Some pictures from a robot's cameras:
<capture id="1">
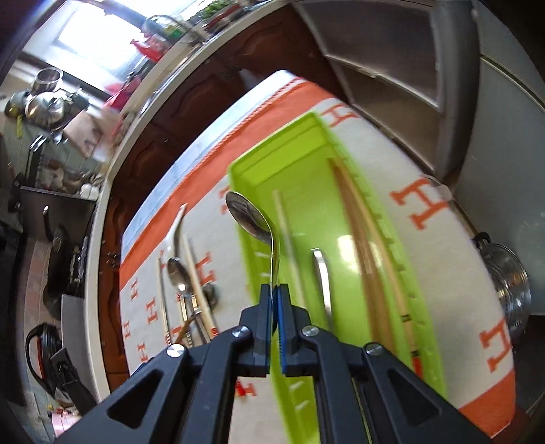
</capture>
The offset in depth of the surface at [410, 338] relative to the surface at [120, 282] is -35.2 cm.
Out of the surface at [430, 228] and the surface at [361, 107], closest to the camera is the surface at [430, 228].
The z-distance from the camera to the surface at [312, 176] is 21.5 cm.
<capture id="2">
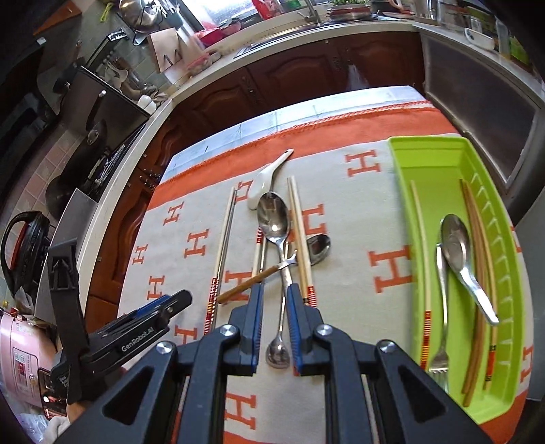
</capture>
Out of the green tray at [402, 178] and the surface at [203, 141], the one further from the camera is the surface at [203, 141].
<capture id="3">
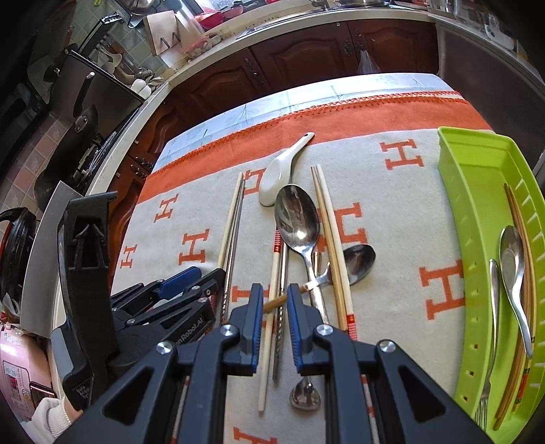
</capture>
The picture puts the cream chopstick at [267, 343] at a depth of 16.0 cm.
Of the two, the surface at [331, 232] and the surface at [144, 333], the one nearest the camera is the surface at [144, 333].
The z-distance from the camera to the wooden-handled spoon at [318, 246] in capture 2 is 21.8 cm.
